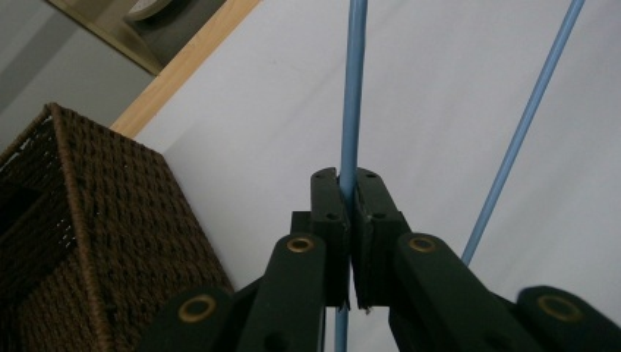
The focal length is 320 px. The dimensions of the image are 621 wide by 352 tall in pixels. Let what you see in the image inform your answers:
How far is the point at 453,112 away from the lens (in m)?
0.244

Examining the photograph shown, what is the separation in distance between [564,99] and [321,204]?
221mm

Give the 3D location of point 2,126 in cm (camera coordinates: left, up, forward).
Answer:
(112.0, 17.9, 114.6)

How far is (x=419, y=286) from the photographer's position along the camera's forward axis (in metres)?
0.060

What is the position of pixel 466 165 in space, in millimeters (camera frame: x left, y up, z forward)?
(-112, 8, 228)

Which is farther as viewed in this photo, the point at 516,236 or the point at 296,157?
the point at 296,157

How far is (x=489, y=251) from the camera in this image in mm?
205

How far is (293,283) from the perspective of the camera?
0.200 ft

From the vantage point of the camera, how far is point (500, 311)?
52 mm

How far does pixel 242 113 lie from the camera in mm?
342

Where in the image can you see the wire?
(352, 96)

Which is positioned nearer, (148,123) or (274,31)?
(274,31)

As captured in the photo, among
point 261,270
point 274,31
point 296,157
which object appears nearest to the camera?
point 261,270

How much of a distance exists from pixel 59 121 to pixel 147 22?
1798mm

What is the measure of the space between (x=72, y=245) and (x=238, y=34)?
0.324 m

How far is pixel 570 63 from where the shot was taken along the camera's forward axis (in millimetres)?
220

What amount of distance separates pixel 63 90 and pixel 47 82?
5.2 cm

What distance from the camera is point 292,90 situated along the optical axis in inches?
12.69
